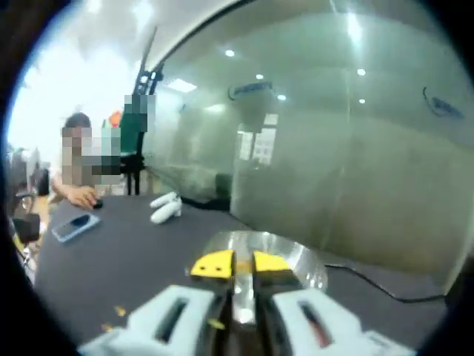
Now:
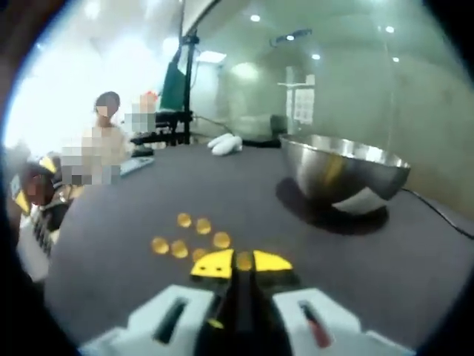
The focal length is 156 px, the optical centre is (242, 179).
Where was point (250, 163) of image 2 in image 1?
[183, 238]
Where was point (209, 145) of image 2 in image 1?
[152, 205]
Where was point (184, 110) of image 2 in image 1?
[136, 154]
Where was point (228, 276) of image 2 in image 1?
on the gripper
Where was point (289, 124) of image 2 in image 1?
[234, 185]
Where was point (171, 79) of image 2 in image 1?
[127, 121]
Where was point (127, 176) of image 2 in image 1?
[75, 239]
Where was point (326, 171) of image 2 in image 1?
hidden
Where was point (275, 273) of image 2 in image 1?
on the gripper
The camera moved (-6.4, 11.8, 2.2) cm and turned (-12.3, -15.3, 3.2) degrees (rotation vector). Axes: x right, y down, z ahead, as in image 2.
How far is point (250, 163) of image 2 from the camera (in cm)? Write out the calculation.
Match in image 1: (183, 238)
Lens distortion: too large to triangulate
Depth by eye: about 40.6 cm
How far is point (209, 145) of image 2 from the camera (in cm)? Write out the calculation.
Match in image 1: (152, 205)
Lens distortion: too large to triangulate
Depth by eye: about 56.7 cm
